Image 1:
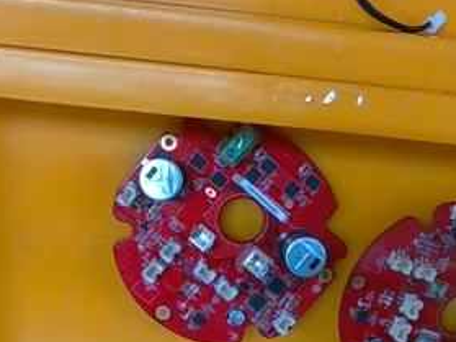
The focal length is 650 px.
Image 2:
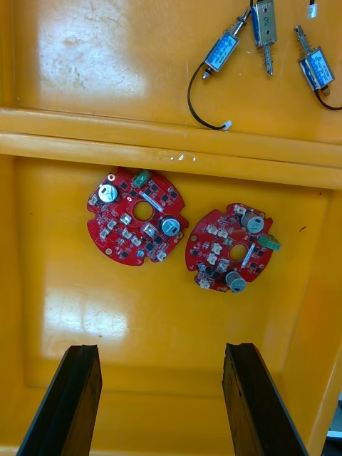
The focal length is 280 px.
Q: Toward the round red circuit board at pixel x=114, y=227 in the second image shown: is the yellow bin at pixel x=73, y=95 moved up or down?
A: down
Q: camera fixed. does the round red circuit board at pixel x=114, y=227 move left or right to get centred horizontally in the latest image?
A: right
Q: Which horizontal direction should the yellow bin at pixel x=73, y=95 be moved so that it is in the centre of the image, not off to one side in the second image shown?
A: right
